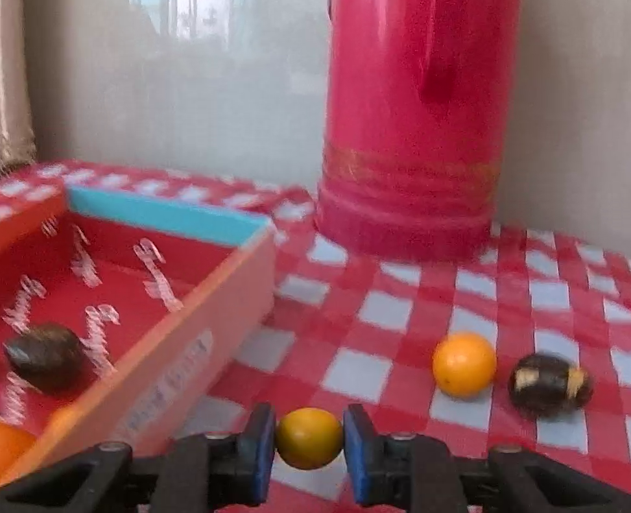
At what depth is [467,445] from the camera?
20.4 centimetres

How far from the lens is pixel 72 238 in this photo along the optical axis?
328 millimetres

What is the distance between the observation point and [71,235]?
0.33 m

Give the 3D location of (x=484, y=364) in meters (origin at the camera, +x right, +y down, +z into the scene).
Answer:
(0.083, 0.052, 0.222)

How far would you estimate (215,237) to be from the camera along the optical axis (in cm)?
28.9

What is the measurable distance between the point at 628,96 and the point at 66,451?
504 millimetres

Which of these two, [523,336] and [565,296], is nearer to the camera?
[523,336]

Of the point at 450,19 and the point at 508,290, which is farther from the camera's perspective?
the point at 508,290

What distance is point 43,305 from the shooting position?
0.28 m

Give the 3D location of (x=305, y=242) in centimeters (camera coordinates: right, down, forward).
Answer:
(-0.8, -1.1, 38.2)

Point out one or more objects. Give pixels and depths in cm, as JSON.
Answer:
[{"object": "dark speckled fruit", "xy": [550, 386], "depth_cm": 20.2}, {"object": "tall pink thermos", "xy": [418, 73], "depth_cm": 29.9}, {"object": "red-lined box", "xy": [192, 372], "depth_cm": 20.6}, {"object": "small yellow-orange fruit", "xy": [308, 435], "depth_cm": 12.0}]

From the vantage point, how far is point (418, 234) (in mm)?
348

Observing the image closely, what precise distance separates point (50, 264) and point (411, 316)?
0.830 ft

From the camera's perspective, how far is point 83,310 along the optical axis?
27.9 centimetres

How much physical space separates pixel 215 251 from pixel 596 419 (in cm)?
24.2

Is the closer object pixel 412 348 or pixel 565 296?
pixel 412 348

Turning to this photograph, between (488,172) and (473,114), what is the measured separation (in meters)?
0.05

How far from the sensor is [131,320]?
0.27m
